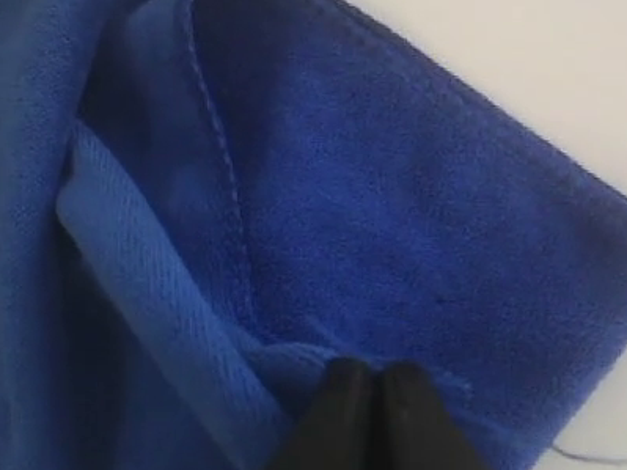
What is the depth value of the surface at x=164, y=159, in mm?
206 millimetres or so.
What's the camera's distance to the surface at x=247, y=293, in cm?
Approximately 20 centimetres.
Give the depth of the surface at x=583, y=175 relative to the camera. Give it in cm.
19 centimetres, roughly.
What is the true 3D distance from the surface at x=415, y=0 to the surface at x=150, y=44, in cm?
Around 7 centimetres.
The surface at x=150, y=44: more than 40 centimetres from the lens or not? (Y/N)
N
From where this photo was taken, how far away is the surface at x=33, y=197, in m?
Its depth is about 0.19 metres.
